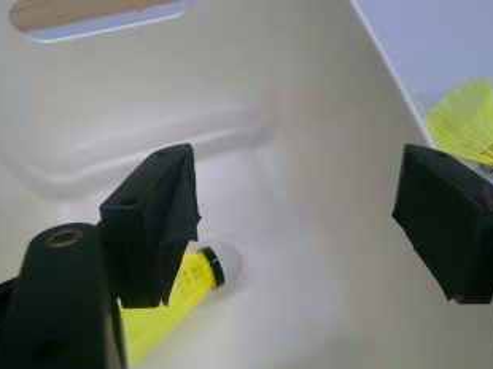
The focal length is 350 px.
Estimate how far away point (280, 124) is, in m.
0.267
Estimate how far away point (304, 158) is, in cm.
26.2
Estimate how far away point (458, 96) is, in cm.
27.0
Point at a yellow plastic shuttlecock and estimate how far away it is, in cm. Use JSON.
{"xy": [466, 124], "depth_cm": 23.8}
